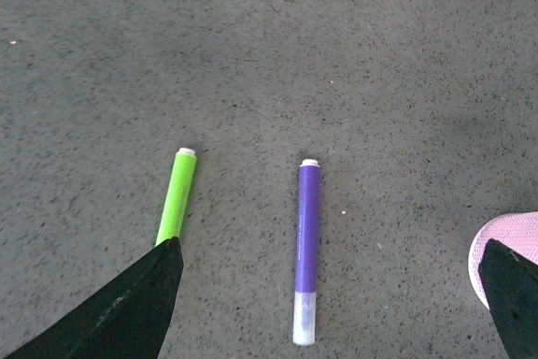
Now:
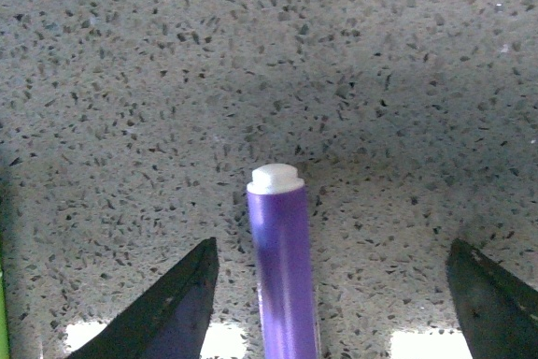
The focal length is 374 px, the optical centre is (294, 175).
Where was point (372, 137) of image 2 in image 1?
[344, 155]
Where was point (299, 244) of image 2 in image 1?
[317, 184]
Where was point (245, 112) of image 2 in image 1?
[302, 142]
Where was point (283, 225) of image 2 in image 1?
[313, 176]
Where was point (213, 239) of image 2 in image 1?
on the gripper
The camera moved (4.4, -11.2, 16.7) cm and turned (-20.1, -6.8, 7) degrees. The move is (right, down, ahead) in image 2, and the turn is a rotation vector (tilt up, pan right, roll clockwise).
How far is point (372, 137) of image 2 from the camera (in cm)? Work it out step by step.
Same point in image 1: (344, 155)
Lens distortion: small
Corrected for the turn = (344, 155) rotated by (20.1, 6.8, -7) degrees = (385, 3)
Parallax in y = 3 - 137 = -134 px
Pixels from centre = 3 - 175 = -172 px
Depth = (focal length · move down - pixels from centre · move ahead) / parallax = (374 · (-11.2) - (-172) · 16.7) / (-134) = (-4188.8 - (-2872.4)) / (-134) = -1316.4 / (-134) = 9.8 cm
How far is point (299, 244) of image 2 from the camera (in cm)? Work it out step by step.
Same point in image 1: (317, 184)
Lens distortion: small
Corrected for the turn = (317, 184) rotated by (20.1, 6.8, -7) degrees = (358, 41)
Parallax in y = 41 - 244 = -203 px
Pixels from centre = 41 - 175 = -134 px
Depth = (focal length · move down - pixels from centre · move ahead) / parallax = (374 · (-11.2) - (-134) · 16.7) / (-203) = (-4188.8 - (-2237.8)) / (-203) = -1951 / (-203) = 9.6 cm
